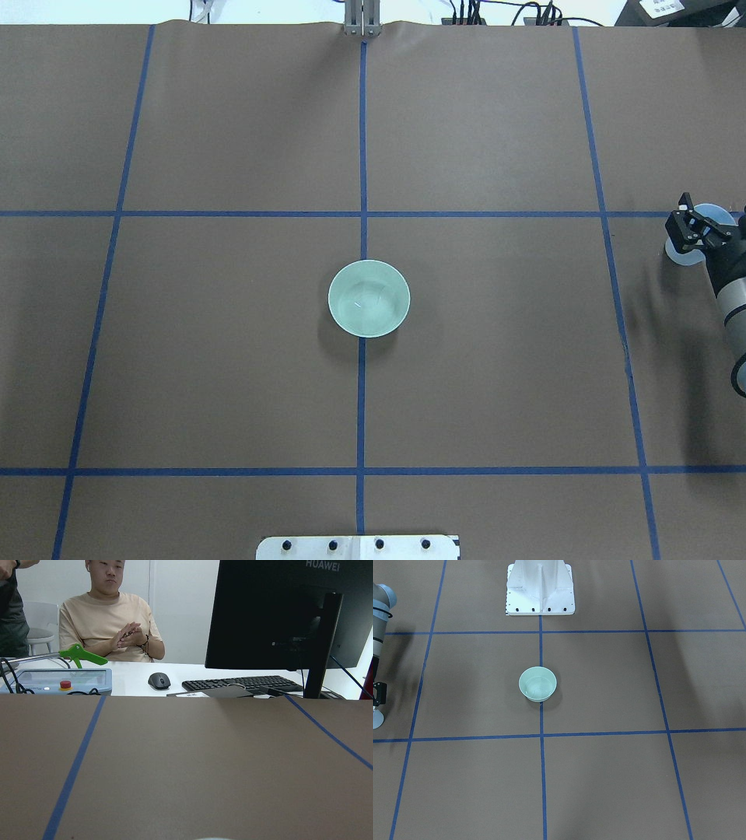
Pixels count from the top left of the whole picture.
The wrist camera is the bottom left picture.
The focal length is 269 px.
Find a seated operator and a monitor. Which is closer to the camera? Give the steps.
Seated operator: at (110, 624), depth ≈ 132.8 cm
Monitor: at (285, 612), depth ≈ 67.7 cm
Comparison: 67.7 < 132.8
Closer: monitor
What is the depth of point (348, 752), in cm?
42.5
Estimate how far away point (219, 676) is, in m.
1.09
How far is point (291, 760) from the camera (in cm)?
39.0
